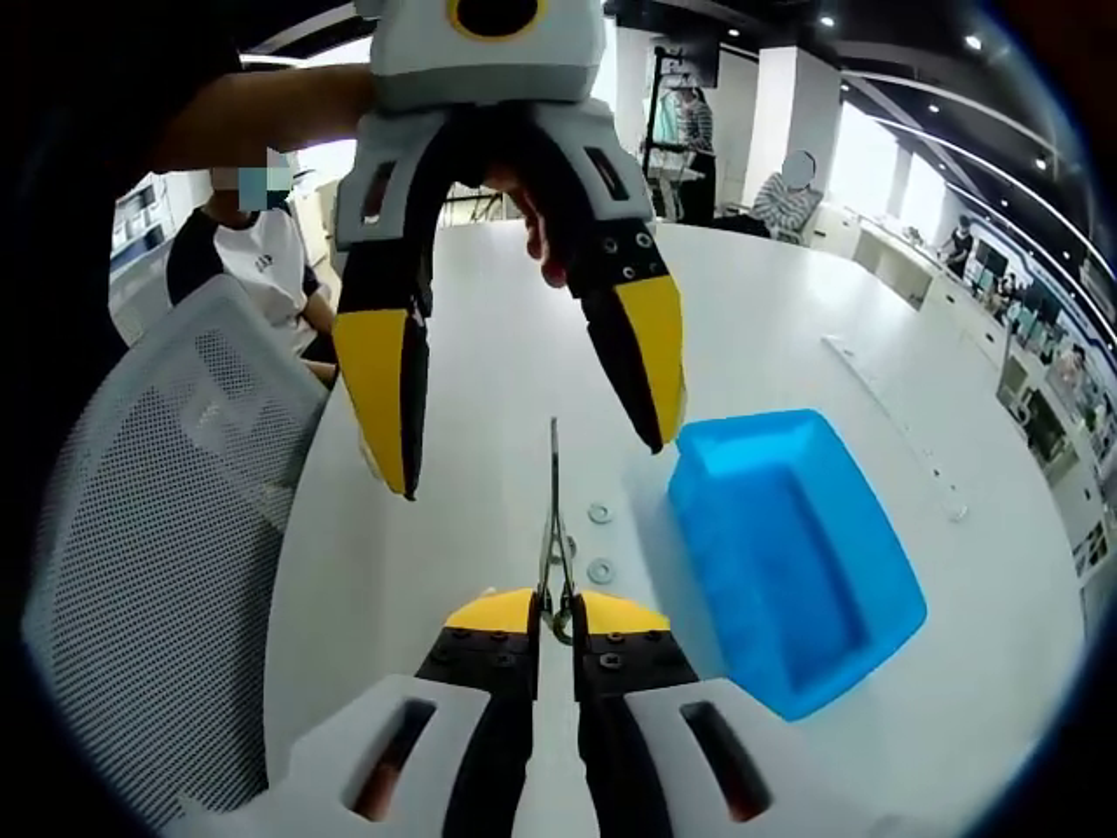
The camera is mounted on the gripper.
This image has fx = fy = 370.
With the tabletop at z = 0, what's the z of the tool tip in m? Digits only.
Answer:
0.064
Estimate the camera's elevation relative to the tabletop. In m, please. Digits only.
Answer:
0.197
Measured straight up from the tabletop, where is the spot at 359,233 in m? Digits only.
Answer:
0.172
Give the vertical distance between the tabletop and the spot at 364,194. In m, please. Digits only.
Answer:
0.182
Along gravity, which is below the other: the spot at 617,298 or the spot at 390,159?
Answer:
spot at 617,298
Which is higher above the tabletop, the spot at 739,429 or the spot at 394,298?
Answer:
spot at 394,298
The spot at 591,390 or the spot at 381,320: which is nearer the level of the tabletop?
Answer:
spot at 591,390
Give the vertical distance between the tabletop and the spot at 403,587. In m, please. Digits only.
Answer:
0.000
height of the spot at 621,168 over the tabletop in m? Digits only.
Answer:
0.183
